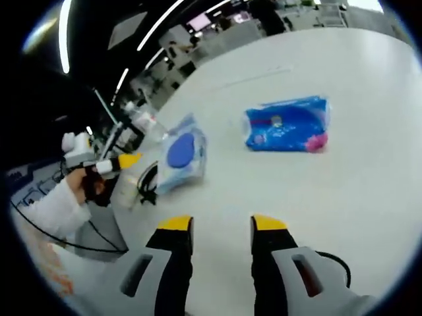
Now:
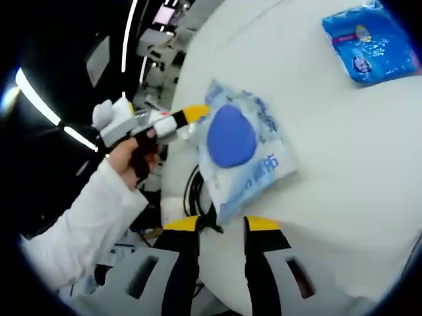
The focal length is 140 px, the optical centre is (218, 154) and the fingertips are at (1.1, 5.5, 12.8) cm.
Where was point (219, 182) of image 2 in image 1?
[165, 174]
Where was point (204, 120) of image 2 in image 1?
[174, 135]
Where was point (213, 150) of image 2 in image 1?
[170, 155]
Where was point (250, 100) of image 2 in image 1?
[200, 136]
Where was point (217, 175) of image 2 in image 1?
[165, 170]
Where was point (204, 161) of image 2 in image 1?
[162, 160]
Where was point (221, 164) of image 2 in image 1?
[170, 164]
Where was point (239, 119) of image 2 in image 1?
[190, 144]
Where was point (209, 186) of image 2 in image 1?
[158, 175]
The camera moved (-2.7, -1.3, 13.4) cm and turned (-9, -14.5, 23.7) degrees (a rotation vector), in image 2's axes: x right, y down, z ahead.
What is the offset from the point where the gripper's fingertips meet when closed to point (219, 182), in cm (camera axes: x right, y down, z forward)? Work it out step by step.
In image 1: (165, 174)
Lens distortion: too large to triangulate
Depth ≈ 17.3 cm
Right of the camera = (x - centre x) × depth / focal length = (219 - 218) × 17.3 / 140 = 0.1 cm
Down from the camera = (y - centre y) × depth / focal length = (182 - 154) × 17.3 / 140 = 3.5 cm
Offset = (right, down, depth) - fingertips = (0.1, 3.5, 17.3) - (1.1, 5.5, 12.8) = (-1.0, -2.0, 4.5) cm
If I closed now, would that point be between the fingertips? no
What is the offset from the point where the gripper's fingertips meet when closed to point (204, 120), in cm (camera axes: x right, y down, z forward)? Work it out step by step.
In image 1: (174, 135)
Lens distortion: small
Corrected for the turn = (174, 135) rotated by (9, 14.5, -23.7) degrees = (201, 126)
Shift in y = 126 - 120 = 6 px, too small to triangulate
Depth ≈ 25.6 cm
Right of the camera ≈ -2.6 cm
Down from the camera ≈ -6.5 cm
Offset = (right, down, depth) - fingertips = (-2.6, -6.5, 25.6) - (1.1, 5.5, 12.8) = (-3.7, -12.0, 12.8) cm
If I closed now, would that point be between the fingertips? no
